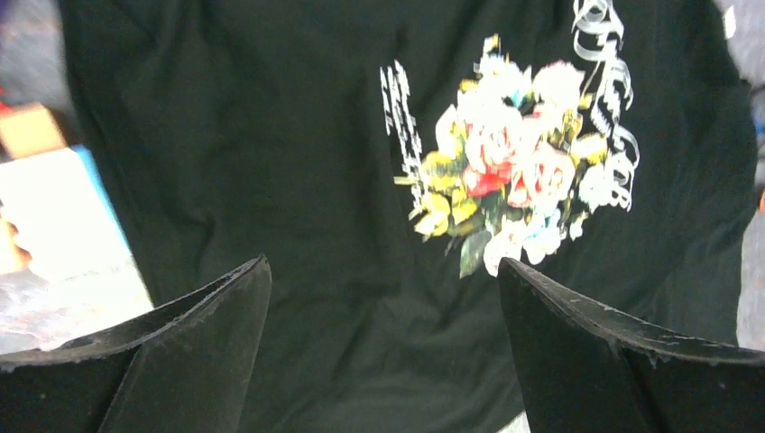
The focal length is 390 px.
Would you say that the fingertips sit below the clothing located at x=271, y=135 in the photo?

yes

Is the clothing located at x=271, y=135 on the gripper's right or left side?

left

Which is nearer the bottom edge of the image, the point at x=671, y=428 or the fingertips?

the point at x=671, y=428

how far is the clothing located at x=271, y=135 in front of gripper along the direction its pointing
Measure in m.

0.139

